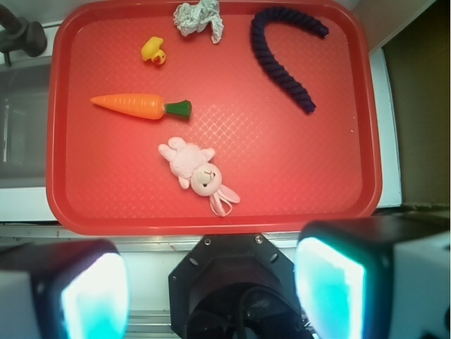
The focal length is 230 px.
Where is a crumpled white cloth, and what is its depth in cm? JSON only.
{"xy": [198, 18], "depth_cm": 26.3}
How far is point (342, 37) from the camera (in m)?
0.302
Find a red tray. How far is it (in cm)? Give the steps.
Pixel: (304, 169)
Opposite edges: (48, 117), (376, 117)
Apparent size = 376 - 48 = 328 px
Real size ≈ 40.4 cm
Distance = focal length * real size / apparent size = 230 * 40.4 / 328 = 28.3 cm
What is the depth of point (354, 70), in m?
0.297
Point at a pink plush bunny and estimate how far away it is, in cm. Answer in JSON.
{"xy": [196, 174], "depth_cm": 25.6}
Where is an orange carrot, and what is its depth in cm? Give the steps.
Pixel: (138, 106)
Opposite edges: (90, 100), (191, 111)
Apparent size = sqrt((191 - 90)^2 + (111 - 100)^2) = 102 px
Real size ≈ 12.7 cm
Distance = focal length * real size / apparent size = 230 * 12.7 / 102 = 28.6 cm
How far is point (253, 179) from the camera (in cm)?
28.3
